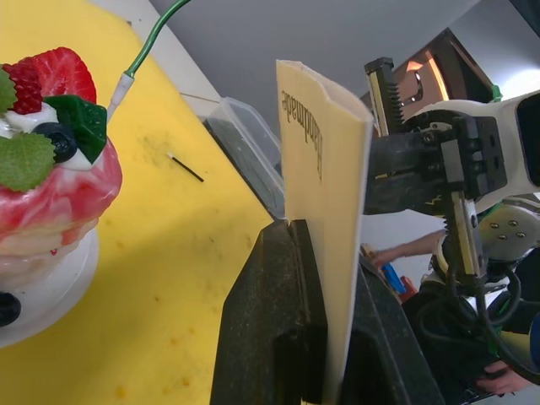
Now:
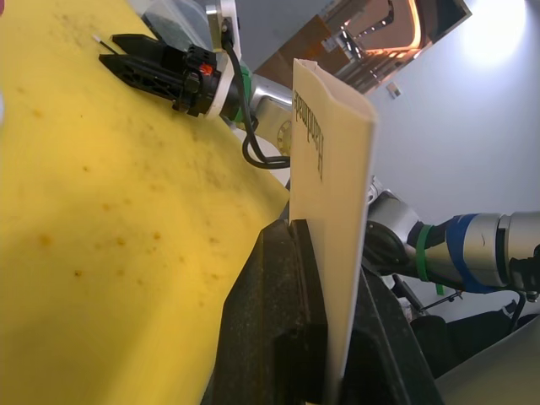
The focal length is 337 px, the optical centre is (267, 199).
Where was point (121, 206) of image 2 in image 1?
[191, 336]
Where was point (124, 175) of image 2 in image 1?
[192, 300]
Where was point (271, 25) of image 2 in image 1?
hidden
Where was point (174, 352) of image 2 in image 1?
out of view
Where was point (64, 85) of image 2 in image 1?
[144, 210]
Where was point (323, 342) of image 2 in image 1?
on the gripper
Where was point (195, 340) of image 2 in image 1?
out of view
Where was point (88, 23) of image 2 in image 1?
[162, 140]
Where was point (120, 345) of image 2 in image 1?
out of view
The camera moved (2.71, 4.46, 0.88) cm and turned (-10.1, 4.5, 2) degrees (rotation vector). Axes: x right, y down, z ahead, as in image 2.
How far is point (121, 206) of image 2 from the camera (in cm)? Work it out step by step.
Same point in image 1: (191, 336)
Lens distortion: small
Corrected for the turn = (191, 336) rotated by (10.1, -4.5, -2) degrees = (171, 276)
Disparity in y = 276 - 206 = 70 px
Pixels from centre = 276 - 199 = 77 px
Depth = (focal length * move down - pixels from centre * move ahead) / disparity = (337 * 4.46 - 77 * 0.88) / 70 = (1503.02 - 67.76) / 70 = 1435.26 / 70 = 20.5 cm
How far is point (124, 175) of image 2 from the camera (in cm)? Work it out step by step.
Same point in image 1: (192, 300)
Lens distortion: small
Corrected for the turn = (192, 300) rotated by (10.1, -4.5, -2) degrees = (169, 242)
Disparity in y = 242 - 175 = 67 px
Pixels from centre = 242 - 199 = 43 px
Depth = (focal length * move down - pixels from centre * move ahead) / disparity = (337 * 4.46 - 43 * 0.88) / 67 = (1503.02 - 37.84) / 67 = 1465.18 / 67 = 21.9 cm
